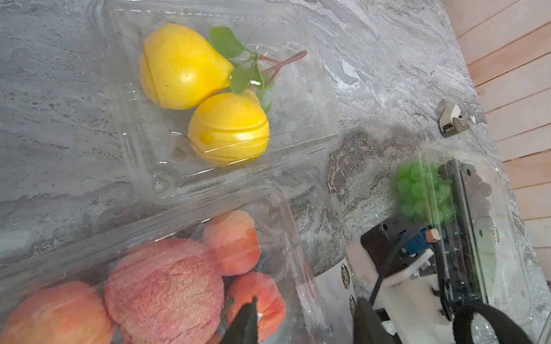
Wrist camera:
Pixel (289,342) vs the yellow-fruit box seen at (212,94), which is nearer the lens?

the yellow-fruit box seen at (212,94)

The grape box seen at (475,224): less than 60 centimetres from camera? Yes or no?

yes

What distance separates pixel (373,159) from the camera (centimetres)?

35.9 centimetres

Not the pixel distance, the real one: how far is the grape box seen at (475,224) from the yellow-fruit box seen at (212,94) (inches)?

12.3 inches

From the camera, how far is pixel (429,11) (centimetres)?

55.5 centimetres

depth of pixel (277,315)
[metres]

0.212 metres

